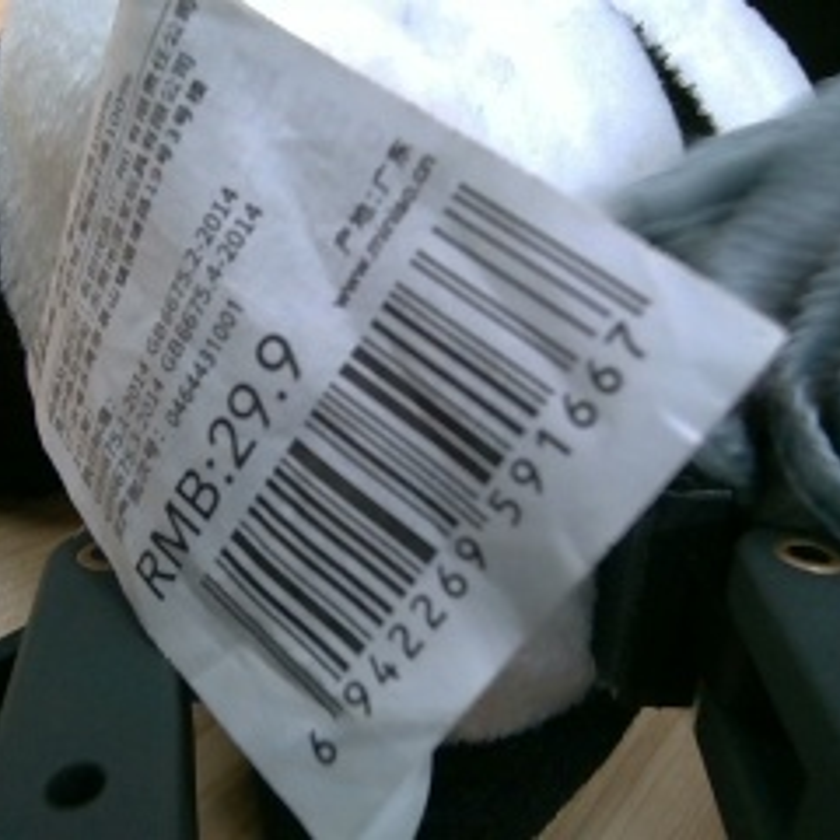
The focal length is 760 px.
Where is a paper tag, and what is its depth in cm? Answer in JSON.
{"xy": [386, 376], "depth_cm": 6.0}
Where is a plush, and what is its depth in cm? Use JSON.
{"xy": [582, 82], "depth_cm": 7.8}
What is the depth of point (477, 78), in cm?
7.2
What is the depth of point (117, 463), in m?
0.072
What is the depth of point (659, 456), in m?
0.053
